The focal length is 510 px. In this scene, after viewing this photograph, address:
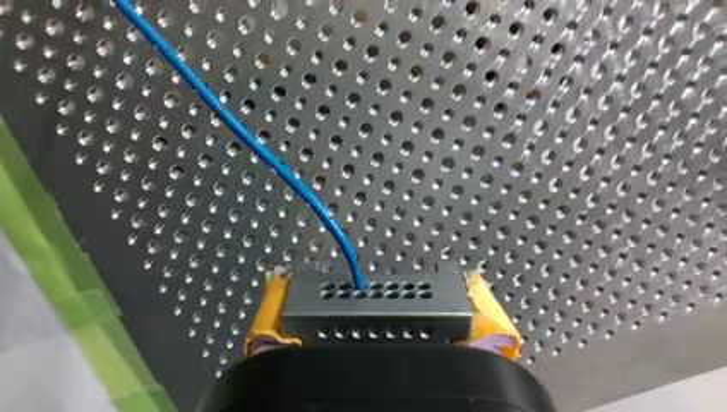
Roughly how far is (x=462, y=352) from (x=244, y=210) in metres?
0.27

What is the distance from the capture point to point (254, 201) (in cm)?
33.6

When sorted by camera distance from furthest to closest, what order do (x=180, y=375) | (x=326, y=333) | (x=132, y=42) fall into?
(x=180, y=375) → (x=132, y=42) → (x=326, y=333)

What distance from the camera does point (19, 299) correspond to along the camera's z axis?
36.6cm

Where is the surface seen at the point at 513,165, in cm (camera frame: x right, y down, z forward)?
(9.6, -3.5, 33.4)

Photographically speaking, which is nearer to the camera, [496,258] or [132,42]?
[132,42]

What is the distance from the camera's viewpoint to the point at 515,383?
0.08 metres

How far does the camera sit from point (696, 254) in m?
0.36

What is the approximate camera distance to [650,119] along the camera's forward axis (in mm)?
321

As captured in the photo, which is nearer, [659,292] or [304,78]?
[304,78]

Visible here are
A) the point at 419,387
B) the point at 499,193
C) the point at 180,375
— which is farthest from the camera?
the point at 180,375

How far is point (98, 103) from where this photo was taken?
30.9 centimetres

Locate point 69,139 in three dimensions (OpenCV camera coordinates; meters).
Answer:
(-0.181, -0.049, 0.317)

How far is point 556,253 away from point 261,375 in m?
0.32

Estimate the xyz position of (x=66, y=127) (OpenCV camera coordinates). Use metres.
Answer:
(-0.184, -0.057, 0.318)

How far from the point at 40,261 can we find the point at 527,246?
331mm

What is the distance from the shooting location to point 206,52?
0.30 metres

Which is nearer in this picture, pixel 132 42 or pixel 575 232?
pixel 132 42

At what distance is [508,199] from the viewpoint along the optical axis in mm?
339

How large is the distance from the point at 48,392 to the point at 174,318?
12.8 centimetres

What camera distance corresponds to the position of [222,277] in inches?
14.10

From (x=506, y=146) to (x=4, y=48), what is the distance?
0.990 ft

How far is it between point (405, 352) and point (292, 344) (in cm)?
3.8
